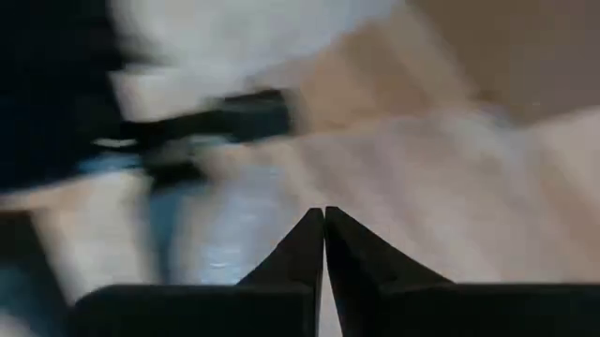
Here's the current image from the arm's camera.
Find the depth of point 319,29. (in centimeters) 27.5 cm
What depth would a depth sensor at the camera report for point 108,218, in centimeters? 24.0 cm
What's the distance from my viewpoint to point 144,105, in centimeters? 25.6 cm
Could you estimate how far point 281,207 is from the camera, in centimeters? 24.7 cm
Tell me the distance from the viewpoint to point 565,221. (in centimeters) 25.5 cm
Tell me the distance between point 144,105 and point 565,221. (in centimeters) 37.0 cm
